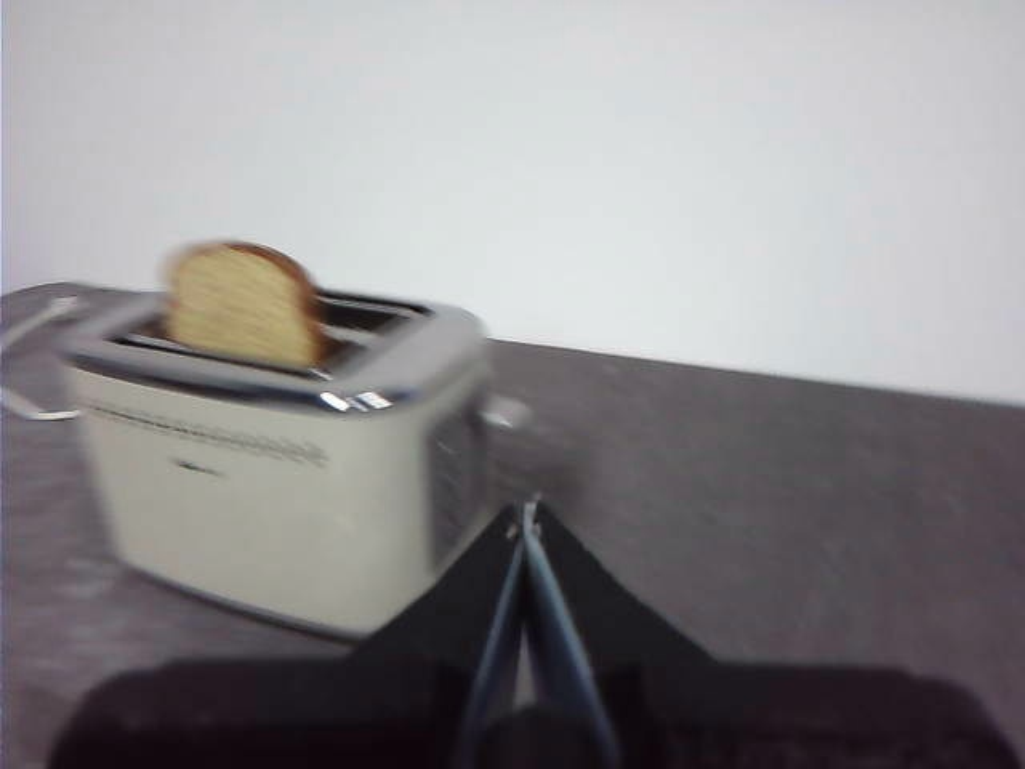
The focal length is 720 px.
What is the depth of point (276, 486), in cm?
39.9
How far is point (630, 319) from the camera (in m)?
0.822
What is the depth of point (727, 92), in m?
0.692
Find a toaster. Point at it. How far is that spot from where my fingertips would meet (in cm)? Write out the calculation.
Where the fingertips would meet: pixel (531, 555), depth ≈ 12.3 cm
Toaster: pixel (274, 465), depth ≈ 39.2 cm
Forward = object depth − fingertip depth = 39.2 − 12.3 = 26.9 cm
Right of the fingertips ≈ -13.7 cm
Down from the fingertips ≈ 1.6 cm
Total distance = √(forward² + right² + down²) = √(26.9² + (-13.7)² + 1.6²) = 30.2 cm
